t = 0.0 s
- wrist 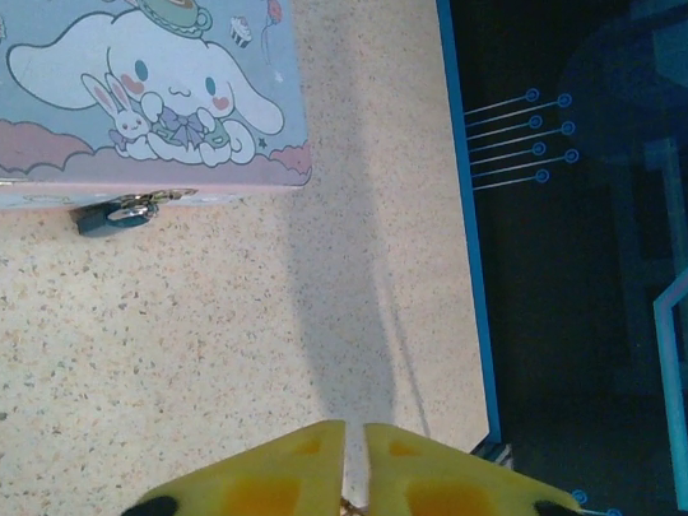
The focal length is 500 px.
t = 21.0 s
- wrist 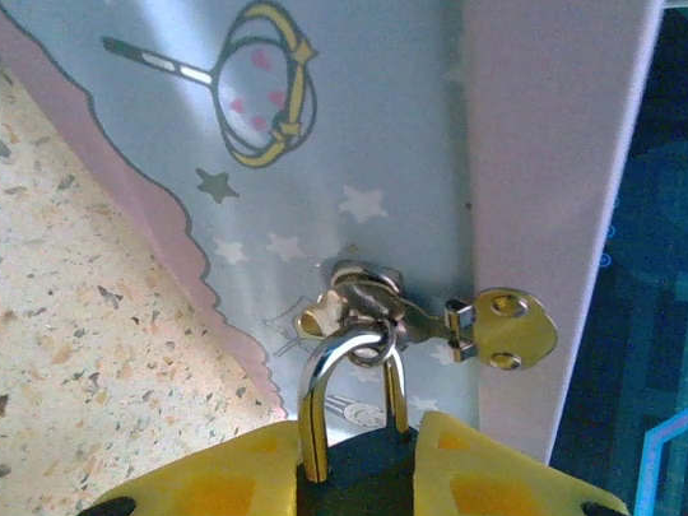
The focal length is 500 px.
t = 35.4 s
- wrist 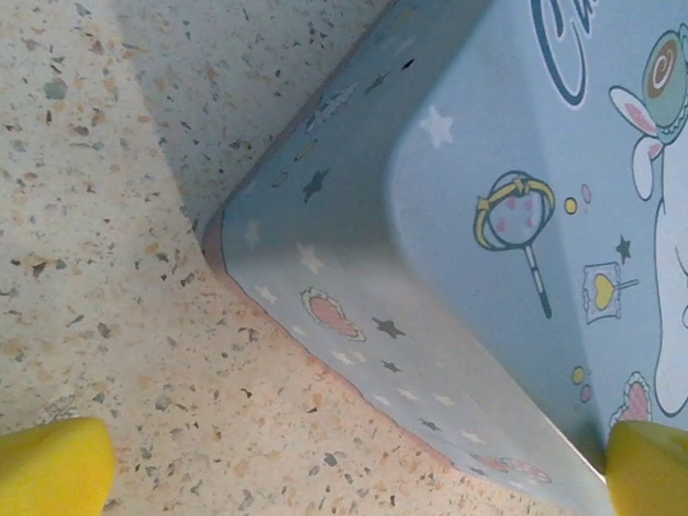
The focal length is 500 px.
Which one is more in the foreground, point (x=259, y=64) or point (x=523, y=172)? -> point (x=523, y=172)
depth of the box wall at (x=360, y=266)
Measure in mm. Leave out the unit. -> 76
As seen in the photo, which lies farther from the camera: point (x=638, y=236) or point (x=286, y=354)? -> point (x=286, y=354)
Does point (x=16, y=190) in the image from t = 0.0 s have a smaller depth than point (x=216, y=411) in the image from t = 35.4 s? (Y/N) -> N.
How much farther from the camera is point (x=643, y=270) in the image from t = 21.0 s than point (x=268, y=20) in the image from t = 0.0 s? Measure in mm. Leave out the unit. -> 332
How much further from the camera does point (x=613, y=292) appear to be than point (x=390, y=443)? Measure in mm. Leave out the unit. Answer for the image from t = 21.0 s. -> 516
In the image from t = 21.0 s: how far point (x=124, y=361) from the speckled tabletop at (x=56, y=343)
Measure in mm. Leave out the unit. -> 17
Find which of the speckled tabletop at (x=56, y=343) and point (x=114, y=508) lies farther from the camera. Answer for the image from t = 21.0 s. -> speckled tabletop at (x=56, y=343)
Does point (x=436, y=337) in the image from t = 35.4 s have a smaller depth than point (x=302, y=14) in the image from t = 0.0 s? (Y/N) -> Y.
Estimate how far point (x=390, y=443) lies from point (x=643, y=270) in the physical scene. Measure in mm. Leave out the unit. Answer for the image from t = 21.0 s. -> 618
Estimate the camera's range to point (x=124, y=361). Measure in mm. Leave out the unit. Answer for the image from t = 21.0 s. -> 105
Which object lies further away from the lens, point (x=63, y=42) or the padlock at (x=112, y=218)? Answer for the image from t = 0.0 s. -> padlock at (x=112, y=218)
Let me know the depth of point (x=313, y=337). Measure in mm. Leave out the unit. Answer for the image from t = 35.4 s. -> 126
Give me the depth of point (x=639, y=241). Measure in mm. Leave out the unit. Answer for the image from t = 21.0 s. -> 599
